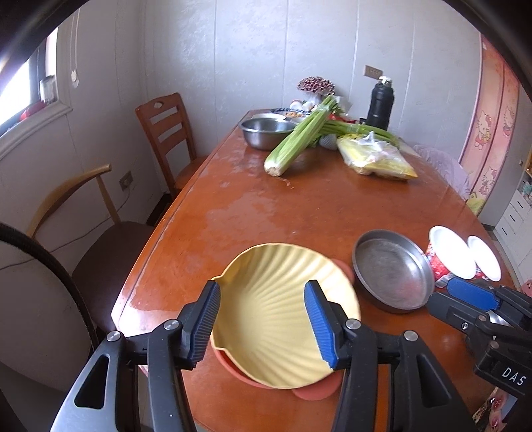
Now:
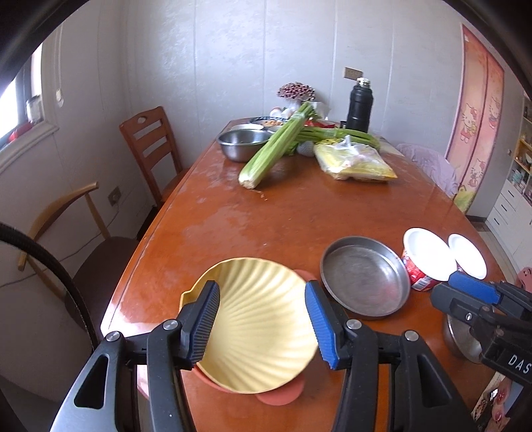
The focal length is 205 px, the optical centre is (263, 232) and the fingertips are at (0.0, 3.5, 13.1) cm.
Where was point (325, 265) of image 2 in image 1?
[356, 256]
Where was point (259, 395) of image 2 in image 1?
[296, 390]
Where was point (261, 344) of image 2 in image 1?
[296, 335]
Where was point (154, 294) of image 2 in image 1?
[174, 280]
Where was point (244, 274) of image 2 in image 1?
[278, 260]
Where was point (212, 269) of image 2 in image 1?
[244, 254]
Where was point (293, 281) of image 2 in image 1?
[329, 269]
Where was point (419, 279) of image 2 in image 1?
[443, 276]
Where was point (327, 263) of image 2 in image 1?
[357, 254]
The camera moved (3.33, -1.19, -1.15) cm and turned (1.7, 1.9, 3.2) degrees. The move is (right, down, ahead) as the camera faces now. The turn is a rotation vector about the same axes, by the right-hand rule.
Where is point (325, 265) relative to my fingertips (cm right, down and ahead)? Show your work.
Match in image 1: (356, 256)
Lens distortion: too large to triangulate
Estimated depth ~ 27.8 cm
Right of the camera ~ 8.7 cm
Down from the camera ~ 4.7 cm
Offset = (right, down, depth) - fingertips = (8.7, 4.7, 27.8) - (0.0, 3.5, 13.1) = (8.7, 1.2, 14.7) cm
Between the fingers? no
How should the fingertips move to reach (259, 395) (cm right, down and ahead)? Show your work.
Match in image 1: (296, 390)
Lens distortion: too large to triangulate
Estimated depth ~ 13.8 cm
Right of the camera ~ -0.4 cm
Down from the camera ~ 14.4 cm
Offset = (right, down, depth) - fingertips = (-0.4, 14.4, 13.8) - (0.0, 3.5, 13.1) = (-0.4, 10.9, 0.7) cm
Between the fingers? no
